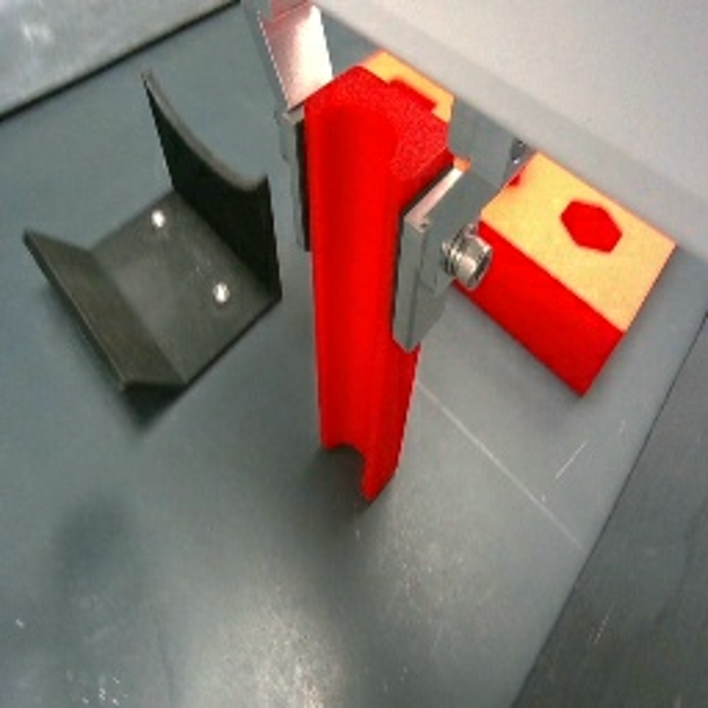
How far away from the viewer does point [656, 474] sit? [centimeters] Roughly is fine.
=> About 22 centimeters.
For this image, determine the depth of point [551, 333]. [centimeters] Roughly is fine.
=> About 25 centimeters.
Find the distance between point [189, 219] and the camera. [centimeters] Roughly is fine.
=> About 31 centimeters.
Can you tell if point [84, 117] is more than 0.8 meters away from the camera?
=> No.
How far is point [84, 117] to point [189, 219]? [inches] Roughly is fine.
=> About 6 inches.
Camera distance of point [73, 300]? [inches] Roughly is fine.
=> About 9 inches.
